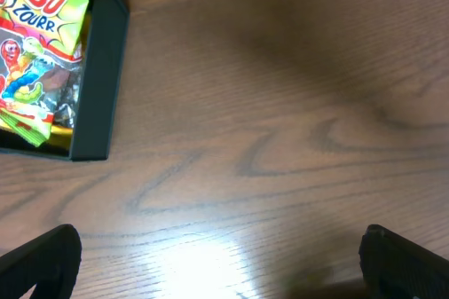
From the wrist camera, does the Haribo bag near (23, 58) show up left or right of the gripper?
Left.
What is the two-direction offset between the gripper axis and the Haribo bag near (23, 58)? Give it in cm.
Left by 18.3 centimeters, then up by 3.3 centimeters.
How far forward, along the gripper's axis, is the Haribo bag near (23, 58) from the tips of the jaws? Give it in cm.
Around 20.0 centimeters.
